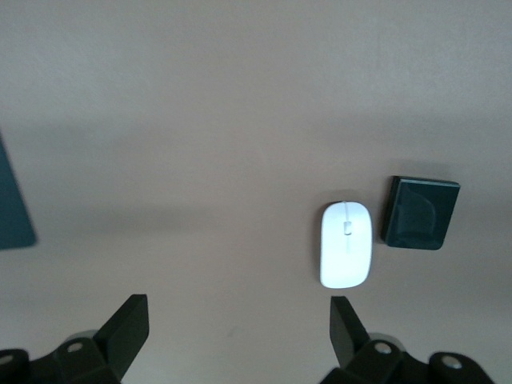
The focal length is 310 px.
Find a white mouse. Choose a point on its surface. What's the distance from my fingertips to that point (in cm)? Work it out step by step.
Where the fingertips would meet: at (239, 312), depth: about 16.4 cm
White mouse: at (346, 251), depth: about 35.5 cm
Ahead = object depth - fingertip depth = 35.5 - 16.4 = 19.1 cm
Right of the fingertips: about 11.1 cm
Down from the fingertips: about 0.2 cm
Distance = sqrt(ahead^2 + right^2 + down^2) = sqrt(19.1^2 + 11.1^2 + 0.2^2) = 22.1 cm
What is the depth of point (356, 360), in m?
0.10
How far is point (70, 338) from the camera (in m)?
0.41
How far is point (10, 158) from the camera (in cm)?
33.4
